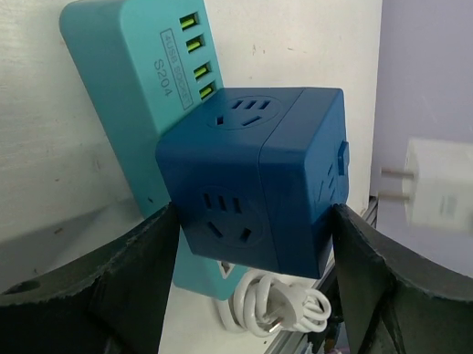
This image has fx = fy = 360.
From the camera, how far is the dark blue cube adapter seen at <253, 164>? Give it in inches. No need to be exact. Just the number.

5

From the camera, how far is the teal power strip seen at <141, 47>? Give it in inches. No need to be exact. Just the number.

5

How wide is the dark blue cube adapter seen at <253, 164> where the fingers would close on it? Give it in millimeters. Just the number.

77

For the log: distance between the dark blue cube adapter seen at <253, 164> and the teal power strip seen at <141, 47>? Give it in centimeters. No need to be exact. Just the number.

6

